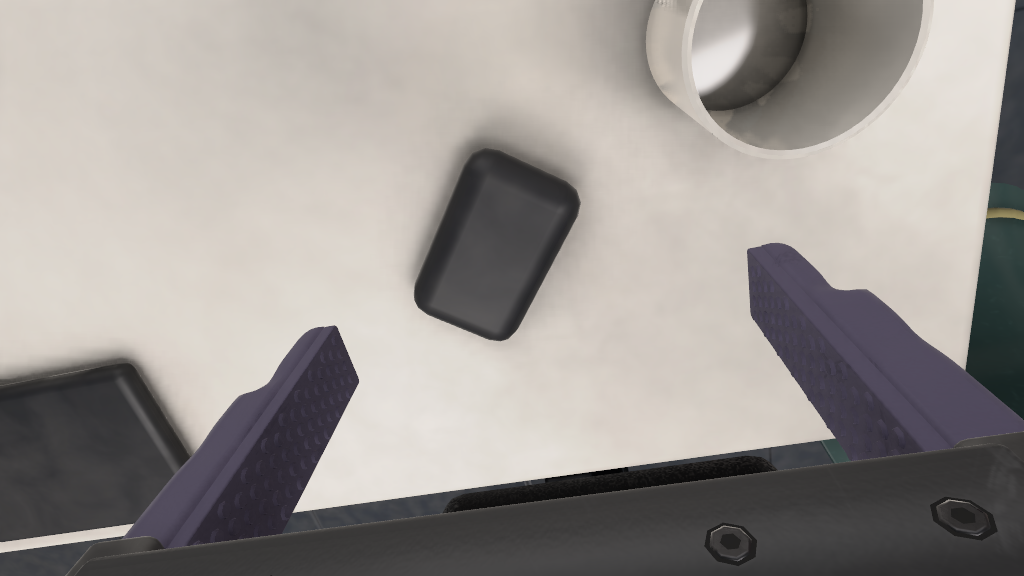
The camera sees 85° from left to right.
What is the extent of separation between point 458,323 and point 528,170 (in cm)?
10.1

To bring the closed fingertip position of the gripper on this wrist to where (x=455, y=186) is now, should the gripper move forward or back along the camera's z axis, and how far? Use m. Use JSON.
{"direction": "forward", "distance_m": 0.157}

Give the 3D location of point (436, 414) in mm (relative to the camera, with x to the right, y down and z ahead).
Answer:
(-55, 91, 401)

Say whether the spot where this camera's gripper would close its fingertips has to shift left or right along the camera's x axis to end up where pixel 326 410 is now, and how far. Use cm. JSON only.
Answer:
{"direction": "left", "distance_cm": 5.5}

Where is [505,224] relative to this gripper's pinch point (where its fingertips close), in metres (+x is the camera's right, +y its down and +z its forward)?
(-0.011, -0.043, 0.152)

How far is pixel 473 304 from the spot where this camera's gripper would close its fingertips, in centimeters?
17.7

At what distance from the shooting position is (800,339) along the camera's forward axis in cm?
11.1

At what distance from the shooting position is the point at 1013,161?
1.02 metres

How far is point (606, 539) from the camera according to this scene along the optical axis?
5.8 cm

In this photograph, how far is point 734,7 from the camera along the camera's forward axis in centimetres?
27.4

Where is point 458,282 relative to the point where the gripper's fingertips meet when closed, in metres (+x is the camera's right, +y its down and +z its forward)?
(-0.038, -0.012, 0.169)

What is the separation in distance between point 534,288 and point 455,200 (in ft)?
0.23

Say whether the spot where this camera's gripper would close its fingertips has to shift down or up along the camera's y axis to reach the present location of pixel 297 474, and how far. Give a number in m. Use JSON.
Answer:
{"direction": "down", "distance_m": 0.033}

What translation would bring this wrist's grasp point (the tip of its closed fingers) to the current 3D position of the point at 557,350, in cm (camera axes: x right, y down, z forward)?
(2.3, 3.3, 22.0)

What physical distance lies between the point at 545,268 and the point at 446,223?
0.06m

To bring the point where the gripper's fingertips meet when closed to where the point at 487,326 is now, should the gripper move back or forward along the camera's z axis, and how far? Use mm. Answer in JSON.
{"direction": "forward", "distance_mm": 180}

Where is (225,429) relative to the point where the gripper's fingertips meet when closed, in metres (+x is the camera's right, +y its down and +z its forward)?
(-0.068, 0.021, -0.034)

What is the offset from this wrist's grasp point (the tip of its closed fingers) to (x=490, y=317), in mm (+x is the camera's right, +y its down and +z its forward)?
(-20, 9, 178)

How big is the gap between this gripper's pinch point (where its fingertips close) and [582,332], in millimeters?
218

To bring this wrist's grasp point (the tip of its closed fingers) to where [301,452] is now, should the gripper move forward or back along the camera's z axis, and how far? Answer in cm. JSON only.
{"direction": "back", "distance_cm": 2.6}
